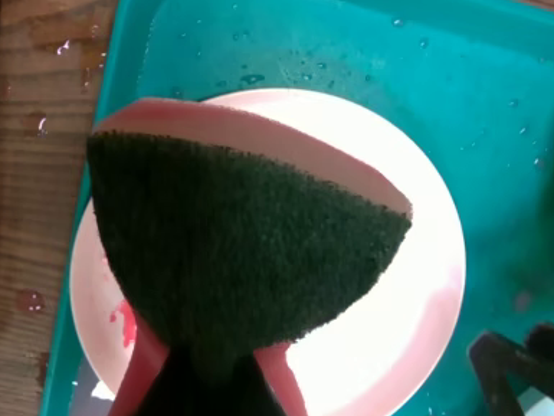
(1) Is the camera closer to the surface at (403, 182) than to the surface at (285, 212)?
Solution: No
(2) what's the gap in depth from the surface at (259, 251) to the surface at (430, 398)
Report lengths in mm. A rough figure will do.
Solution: Something like 203 millimeters.
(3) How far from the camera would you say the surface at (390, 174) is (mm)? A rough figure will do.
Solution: 228 millimeters from the camera.
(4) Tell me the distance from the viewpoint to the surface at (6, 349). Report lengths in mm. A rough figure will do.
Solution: The depth is 228 millimeters.
